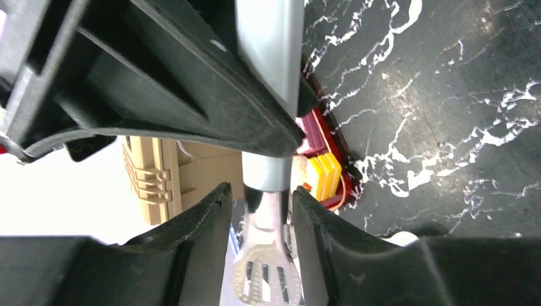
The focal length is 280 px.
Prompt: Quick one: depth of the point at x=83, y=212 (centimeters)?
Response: 61.6 centimeters

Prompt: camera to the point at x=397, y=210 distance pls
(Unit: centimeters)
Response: 30.4 centimeters

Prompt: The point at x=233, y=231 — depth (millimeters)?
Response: 705 millimeters

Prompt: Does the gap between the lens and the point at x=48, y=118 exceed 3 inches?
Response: yes

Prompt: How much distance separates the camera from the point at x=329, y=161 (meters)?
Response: 0.336 meters

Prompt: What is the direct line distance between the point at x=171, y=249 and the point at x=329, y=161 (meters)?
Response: 0.292 meters

